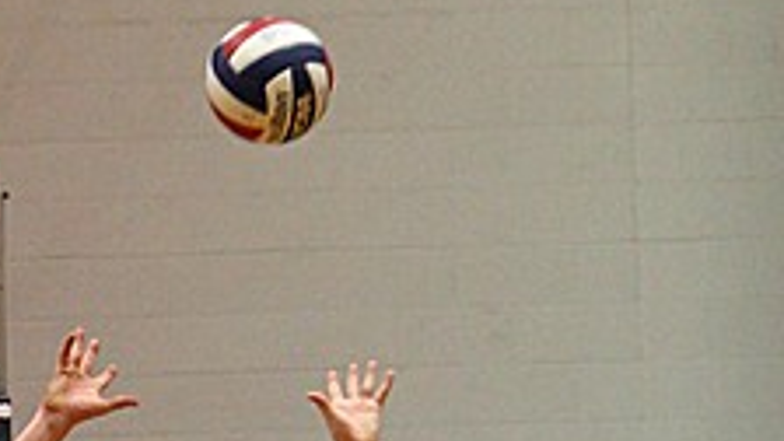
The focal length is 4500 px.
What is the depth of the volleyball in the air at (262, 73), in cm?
1013.3
